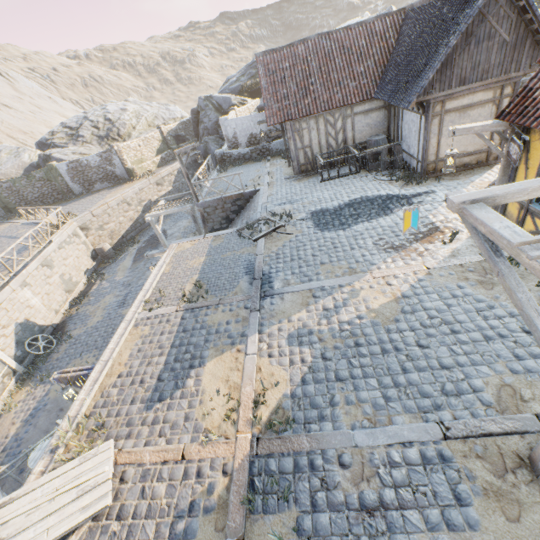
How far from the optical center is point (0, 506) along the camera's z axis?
4.90 metres

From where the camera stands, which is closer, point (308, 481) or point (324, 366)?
point (308, 481)

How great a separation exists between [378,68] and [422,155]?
18.7 feet

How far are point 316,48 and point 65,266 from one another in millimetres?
19482

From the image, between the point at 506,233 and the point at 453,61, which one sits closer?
the point at 506,233

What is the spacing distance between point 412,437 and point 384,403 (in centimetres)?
64

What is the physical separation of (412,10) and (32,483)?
21180mm

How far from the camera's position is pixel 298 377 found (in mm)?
5780

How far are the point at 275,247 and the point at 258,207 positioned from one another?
400 centimetres

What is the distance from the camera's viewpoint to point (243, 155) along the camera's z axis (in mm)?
21081

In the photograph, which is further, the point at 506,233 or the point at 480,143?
the point at 480,143

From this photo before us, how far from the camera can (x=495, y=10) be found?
8.51 meters

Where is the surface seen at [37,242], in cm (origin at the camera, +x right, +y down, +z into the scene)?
(-1503, -176, 1766)

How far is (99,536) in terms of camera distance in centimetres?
441

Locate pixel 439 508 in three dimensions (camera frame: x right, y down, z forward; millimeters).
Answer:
(2329, 3275, 3732)

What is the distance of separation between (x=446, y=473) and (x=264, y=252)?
7645 mm

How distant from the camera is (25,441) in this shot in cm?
998

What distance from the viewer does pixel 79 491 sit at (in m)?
4.89

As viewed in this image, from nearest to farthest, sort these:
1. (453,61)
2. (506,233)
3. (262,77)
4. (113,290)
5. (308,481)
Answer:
1. (506,233)
2. (308,481)
3. (453,61)
4. (262,77)
5. (113,290)

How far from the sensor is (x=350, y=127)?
14246mm

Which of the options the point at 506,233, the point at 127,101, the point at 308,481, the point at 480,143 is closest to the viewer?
the point at 506,233

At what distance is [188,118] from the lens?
31.9 m

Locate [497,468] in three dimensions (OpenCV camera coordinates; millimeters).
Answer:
(3283, 2853, 3907)
